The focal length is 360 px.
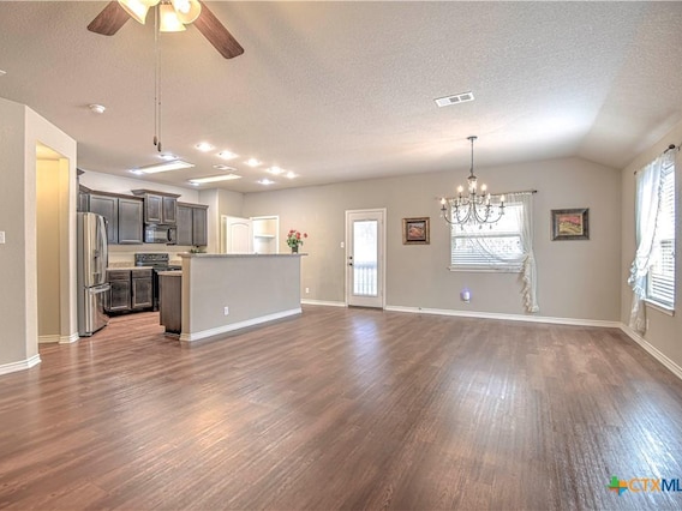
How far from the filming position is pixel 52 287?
4359 millimetres

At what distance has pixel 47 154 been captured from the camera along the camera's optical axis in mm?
4108

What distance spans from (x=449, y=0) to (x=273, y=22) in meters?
1.09

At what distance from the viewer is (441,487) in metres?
1.80

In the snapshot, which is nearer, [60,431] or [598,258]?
[60,431]

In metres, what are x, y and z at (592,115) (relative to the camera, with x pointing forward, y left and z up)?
(4.02, -2.72, 1.52)

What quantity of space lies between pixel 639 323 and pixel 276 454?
475 cm

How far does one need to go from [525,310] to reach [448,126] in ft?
11.7

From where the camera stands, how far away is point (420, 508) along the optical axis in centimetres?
165

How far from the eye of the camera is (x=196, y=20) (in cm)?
187

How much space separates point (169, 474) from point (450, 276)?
5768 millimetres

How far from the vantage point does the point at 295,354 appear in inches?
160

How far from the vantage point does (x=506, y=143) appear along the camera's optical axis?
5.03 metres

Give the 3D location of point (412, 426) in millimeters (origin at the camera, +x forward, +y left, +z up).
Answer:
(2422, -474, -1147)

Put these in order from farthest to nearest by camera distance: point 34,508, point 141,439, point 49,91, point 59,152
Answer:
point 59,152, point 49,91, point 141,439, point 34,508

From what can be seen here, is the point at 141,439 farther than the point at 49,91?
No

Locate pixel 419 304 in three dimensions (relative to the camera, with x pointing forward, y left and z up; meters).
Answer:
(7.04, -1.52, -0.95)

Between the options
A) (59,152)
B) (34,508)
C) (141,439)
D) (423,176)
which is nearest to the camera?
(34,508)

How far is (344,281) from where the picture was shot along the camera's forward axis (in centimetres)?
786

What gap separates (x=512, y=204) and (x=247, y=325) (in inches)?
191

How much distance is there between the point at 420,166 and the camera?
6367 millimetres

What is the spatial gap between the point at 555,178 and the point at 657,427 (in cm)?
444

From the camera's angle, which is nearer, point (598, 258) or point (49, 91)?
point (49, 91)
